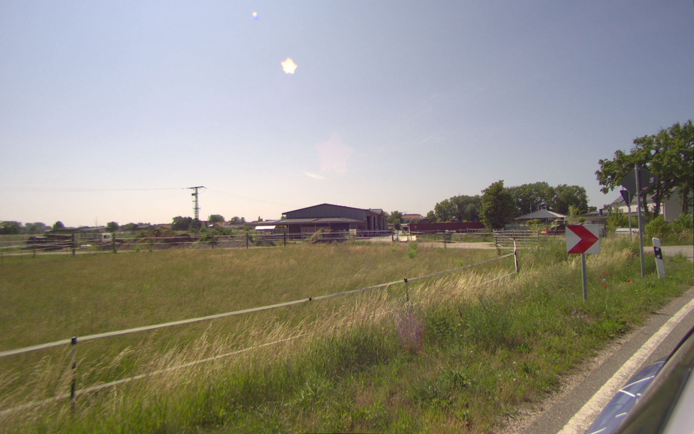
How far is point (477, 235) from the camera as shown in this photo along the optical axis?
5104 cm

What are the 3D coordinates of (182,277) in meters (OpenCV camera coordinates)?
(-8.00, 3.12, 17.94)

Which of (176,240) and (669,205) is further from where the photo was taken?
(669,205)

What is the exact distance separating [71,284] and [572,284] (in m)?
19.9

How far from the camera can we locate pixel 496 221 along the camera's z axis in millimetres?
55517

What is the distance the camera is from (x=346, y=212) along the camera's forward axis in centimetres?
7274

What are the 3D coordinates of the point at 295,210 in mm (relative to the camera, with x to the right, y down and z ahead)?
(-9791, -441, 75092)

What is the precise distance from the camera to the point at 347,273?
1714cm

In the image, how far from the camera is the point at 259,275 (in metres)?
17.1

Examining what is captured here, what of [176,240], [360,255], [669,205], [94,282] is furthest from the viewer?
[669,205]

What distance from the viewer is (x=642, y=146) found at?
5736cm

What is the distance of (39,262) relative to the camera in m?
31.2

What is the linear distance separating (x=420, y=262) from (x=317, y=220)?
49.4 m

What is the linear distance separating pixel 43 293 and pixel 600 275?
19.5 metres

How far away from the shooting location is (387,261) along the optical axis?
19.9 meters

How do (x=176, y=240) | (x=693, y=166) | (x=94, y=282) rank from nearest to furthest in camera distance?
(x=94, y=282), (x=176, y=240), (x=693, y=166)

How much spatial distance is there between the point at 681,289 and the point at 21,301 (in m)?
20.2

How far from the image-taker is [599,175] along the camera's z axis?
5994cm

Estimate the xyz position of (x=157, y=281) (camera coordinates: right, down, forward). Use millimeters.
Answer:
(-8511, 3049, 16514)

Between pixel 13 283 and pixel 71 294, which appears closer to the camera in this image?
pixel 71 294

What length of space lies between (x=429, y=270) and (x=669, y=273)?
854 centimetres

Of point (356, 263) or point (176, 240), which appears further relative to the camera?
point (176, 240)

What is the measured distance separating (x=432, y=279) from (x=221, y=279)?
8.96m
